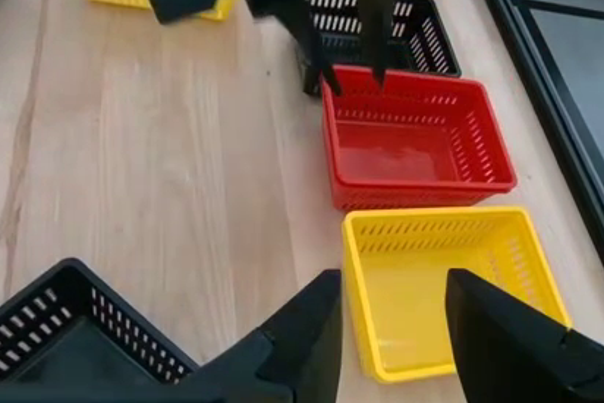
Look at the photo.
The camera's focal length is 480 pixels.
Suppose the picture is rotated 270 degrees clockwise. Is the red basket located at 415,150 then in the top or bottom half?
Options: top | bottom

top

If this image were split down the middle into two tiles, which tile would hold the part of the top black slotted plastic basket located at 68,337, right or left?
Options: left | right

left

